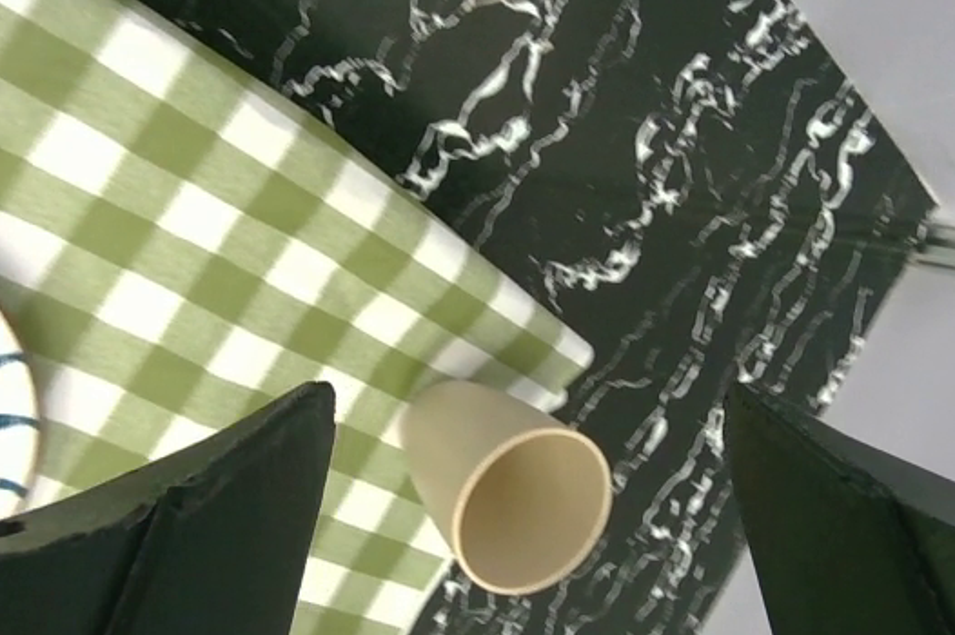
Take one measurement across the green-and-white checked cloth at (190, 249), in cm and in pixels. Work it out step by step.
True size ≈ 17.3 cm
Edges: (44, 425), (302, 116)
Size in the image = √((302 - 44)² + (425 - 116)²) = 403 px
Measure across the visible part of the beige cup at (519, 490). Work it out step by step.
True size ≈ 11.2 cm
Edges: (451, 381), (569, 570)
Size in the image = √((569 - 451)² + (570 - 381)²) = 223 px
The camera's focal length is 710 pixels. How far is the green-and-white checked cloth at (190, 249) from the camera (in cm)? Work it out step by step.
Depth = focal length · true size / size in the image = 710 · 17.3 / 403 = 30.5 cm
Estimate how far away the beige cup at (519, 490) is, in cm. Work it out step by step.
Depth = focal length · true size / size in the image = 710 · 11.2 / 223 = 35.7 cm
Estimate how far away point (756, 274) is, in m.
0.496
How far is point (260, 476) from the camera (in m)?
0.110
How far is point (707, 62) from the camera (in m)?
0.434
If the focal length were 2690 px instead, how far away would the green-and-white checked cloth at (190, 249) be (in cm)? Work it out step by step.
Depth = focal length · true size / size in the image = 2690 · 17.3 / 403 = 115.5 cm
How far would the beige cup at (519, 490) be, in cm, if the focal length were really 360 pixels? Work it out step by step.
Depth = focal length · true size / size in the image = 360 · 11.2 / 223 = 18.1 cm
